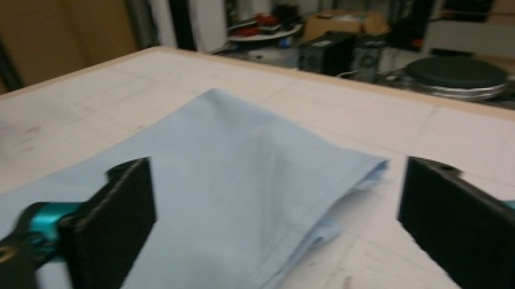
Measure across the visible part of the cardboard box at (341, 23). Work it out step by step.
Real size ~ 68.6 cm
Edge pixels: (305, 27), (384, 19)
Apparent size = sqrt((384 - 305)**2 + (27 - 19)**2) = 79 px
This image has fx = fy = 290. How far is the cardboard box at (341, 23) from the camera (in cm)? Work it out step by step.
Distance from the camera = focal length * real size / apparent size = 290 * 68.6 / 79 = 251.8 cm
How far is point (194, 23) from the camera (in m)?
1.50
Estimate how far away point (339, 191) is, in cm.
20.9
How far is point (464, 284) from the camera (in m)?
0.07
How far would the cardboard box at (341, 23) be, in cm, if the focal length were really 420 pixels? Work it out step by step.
Distance from the camera = focal length * real size / apparent size = 420 * 68.6 / 79 = 364.7 cm
